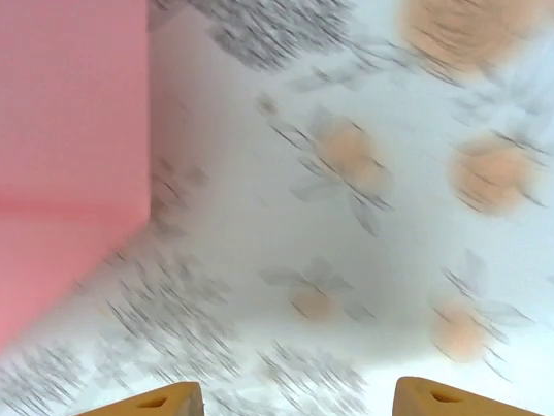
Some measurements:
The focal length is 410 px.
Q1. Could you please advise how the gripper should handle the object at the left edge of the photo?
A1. Gently, with a light grip

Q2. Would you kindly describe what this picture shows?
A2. A blurry close-up shows a pale surface with a floral pattern, a pink object at the left, and two yellow gripper tips at the bottom edge.

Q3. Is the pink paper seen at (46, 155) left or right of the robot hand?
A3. Left

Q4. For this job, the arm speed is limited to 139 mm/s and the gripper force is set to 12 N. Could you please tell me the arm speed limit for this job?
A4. The arm speed limit is 139 mm/s.

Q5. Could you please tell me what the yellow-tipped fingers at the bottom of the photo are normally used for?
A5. Gripping and picking up objects

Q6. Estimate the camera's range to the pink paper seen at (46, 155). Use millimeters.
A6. 111mm

